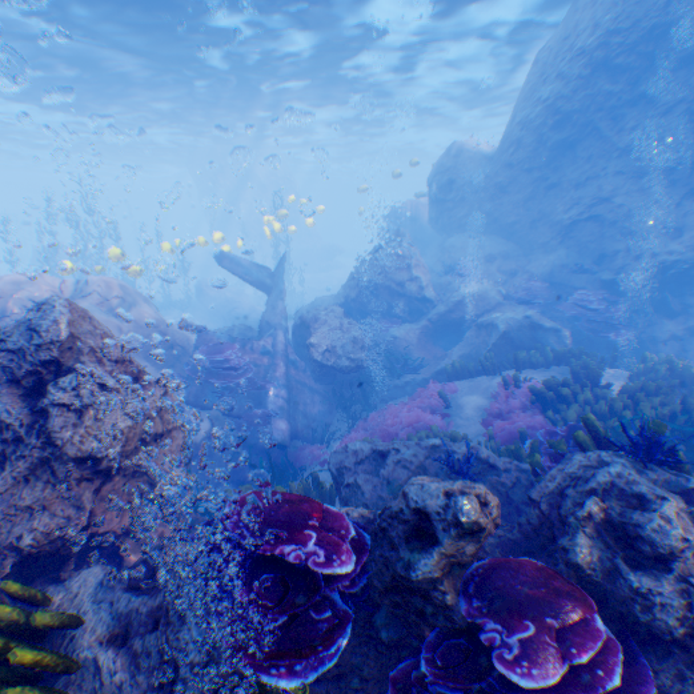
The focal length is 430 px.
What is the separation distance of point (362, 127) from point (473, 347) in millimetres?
29223

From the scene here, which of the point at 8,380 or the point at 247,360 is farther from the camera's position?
the point at 247,360

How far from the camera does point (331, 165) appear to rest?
60013mm

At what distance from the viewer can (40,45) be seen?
58.0 ft

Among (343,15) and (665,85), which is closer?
(665,85)

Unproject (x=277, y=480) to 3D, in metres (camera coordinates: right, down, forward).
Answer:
(-1.37, 2.61, 8.13)

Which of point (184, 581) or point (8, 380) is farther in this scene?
point (8, 380)

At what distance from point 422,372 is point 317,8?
13539mm

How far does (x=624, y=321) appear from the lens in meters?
14.2

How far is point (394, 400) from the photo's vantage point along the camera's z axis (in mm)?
13518

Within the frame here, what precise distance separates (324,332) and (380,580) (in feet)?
33.5

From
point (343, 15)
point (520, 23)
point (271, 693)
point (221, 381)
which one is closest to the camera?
point (271, 693)

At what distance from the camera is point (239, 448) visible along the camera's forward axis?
11.1m

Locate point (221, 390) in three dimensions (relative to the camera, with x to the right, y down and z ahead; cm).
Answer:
(-347, 123, 1151)

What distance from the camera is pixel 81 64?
19.9m

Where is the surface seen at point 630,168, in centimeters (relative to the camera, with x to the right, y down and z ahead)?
(884, -555, 1414)

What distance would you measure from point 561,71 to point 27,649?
60.1 feet

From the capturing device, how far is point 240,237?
47.3m

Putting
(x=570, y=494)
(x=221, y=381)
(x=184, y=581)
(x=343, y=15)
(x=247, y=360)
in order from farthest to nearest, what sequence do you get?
(x=343, y=15)
(x=247, y=360)
(x=221, y=381)
(x=570, y=494)
(x=184, y=581)

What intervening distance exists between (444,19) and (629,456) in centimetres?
1881

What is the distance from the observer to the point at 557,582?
312 centimetres

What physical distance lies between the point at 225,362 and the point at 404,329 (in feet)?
21.4

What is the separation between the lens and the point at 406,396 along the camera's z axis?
1227 cm
